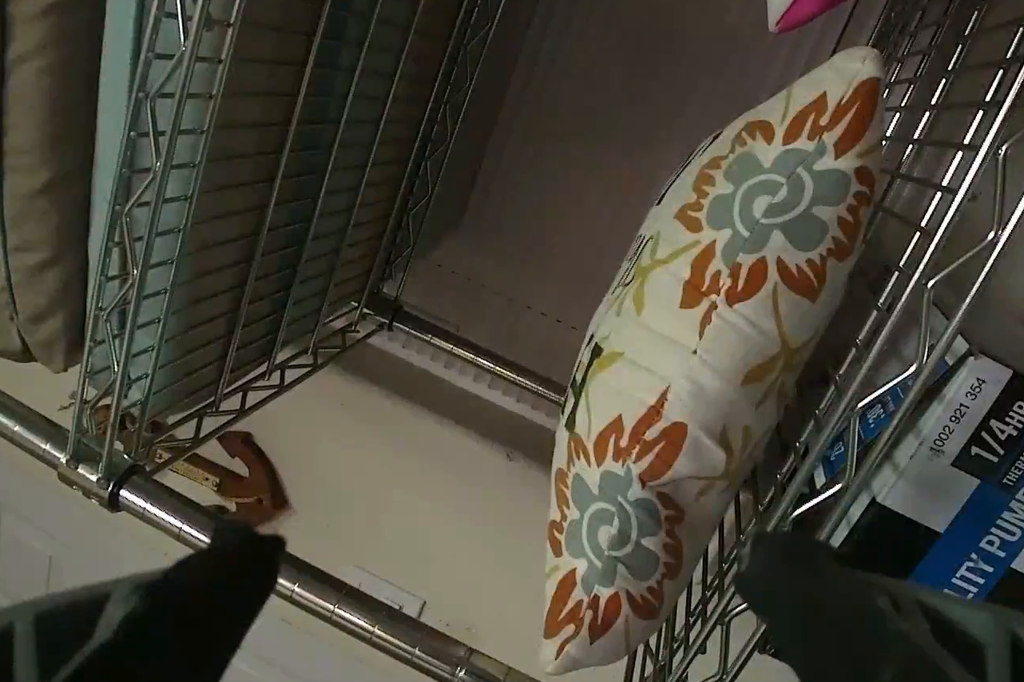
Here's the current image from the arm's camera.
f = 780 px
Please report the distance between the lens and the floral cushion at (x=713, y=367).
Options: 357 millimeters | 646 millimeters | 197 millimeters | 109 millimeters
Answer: 357 millimeters
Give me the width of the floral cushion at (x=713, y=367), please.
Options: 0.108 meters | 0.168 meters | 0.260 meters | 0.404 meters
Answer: 0.108 meters
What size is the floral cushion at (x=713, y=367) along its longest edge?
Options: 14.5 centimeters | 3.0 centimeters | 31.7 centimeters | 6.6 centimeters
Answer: 31.7 centimeters
